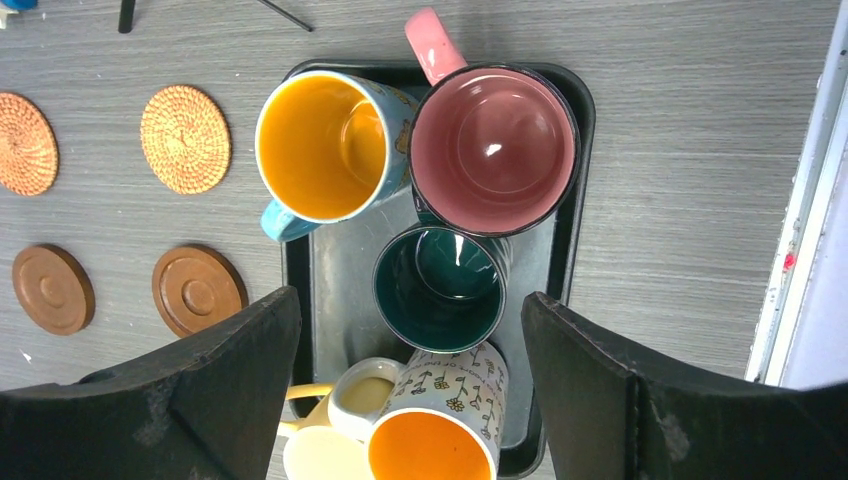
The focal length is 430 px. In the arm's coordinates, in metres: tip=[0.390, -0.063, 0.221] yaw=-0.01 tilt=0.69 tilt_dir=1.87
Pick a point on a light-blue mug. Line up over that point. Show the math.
Light-blue mug: pixel (334, 124)
Spot straight below the gripper: (461, 234)
Offset right in the image ≈ -0.106 m
Offset up in the image ≈ 0.069 m
Image right, in the arm's axes = (cos(yaw), sin(yaw)) = (cos(-0.01), sin(-0.01)) = (1.000, -0.010)
Image up, in the arm's axes = (-sin(yaw), cos(yaw)) = (0.010, 1.000)
Move = offset right × image right + offset up × image up = -0.106 × (1.000, -0.010) + 0.069 × (0.010, 1.000) = (-0.105, 0.070) m
Target = tip + move = (0.390, -0.063) + (-0.105, 0.070) = (0.285, 0.007) m
Distance to move = √((-0.105)² + 0.070²) = 0.126 m
Lined up before moving (within 0.02 m)? 0.126 ≥ 0.02, so no
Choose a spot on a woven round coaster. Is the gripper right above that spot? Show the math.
Woven round coaster: pixel (184, 124)
Spot straight below the gripper: (461, 234)
Offset right in the image ≈ -0.269 m
Offset up in the image ≈ 0.074 m
Image right, in the arm's axes = (cos(yaw), sin(yaw)) = (cos(-0.01), sin(-0.01)) = (1.000, -0.010)
Image up, in the arm's axes = (-sin(yaw), cos(yaw)) = (0.010, 1.000)
Move = offset right × image right + offset up × image up = -0.269 × (1.000, -0.010) + 0.074 × (0.010, 1.000) = (-0.268, 0.077) m
Target = tip + move = (0.390, -0.063) + (-0.268, 0.077) = (0.122, 0.014) m
Distance to move = √((-0.268)² + 0.077²) = 0.279 m
Lined up (within 0.02 m)? 0.279 ≥ 0.02, so no
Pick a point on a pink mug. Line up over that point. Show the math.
Pink mug: pixel (493, 142)
Spot straight below the gripper: (461, 234)
Offset right in the image ≈ 0.011 m
Offset up in the image ≈ 0.055 m
Image right, in the arm's axes = (cos(yaw), sin(yaw)) = (cos(-0.01), sin(-0.01)) = (1.000, -0.010)
Image up, in the arm's axes = (-sin(yaw), cos(yaw)) = (0.010, 1.000)
Move = offset right × image right + offset up × image up = 0.011 × (1.000, -0.010) + 0.055 × (0.010, 1.000) = (0.012, 0.055) m
Target = tip + move = (0.390, -0.063) + (0.012, 0.055) = (0.402, -0.008) m
Distance to move = √(0.012² + 0.055²) = 0.056 m
Lined up before moving (within 0.02 m)? 0.056 ≥ 0.02, so no
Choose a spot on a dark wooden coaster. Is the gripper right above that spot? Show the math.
Dark wooden coaster: pixel (198, 287)
Spot straight below the gripper: (461, 234)
Offset right in the image ≈ -0.281 m
Offset up in the image ≈ -0.086 m
Image right, in the arm's axes = (cos(yaw), sin(yaw)) = (cos(-0.01), sin(-0.01)) = (1.000, -0.010)
Image up, in the arm's axes = (-sin(yaw), cos(yaw)) = (0.010, 1.000)
Move = offset right × image right + offset up × image up = -0.281 × (1.000, -0.010) + (-0.086) × (0.010, 1.000) = (-0.282, -0.083) m
Target = tip + move = (0.390, -0.063) + (-0.282, -0.083) = (0.108, -0.146) m
Distance to move = √((-0.282)² + (-0.083)²) = 0.294 m
Lined up (within 0.02 m)? 0.294 ≥ 0.02, so no
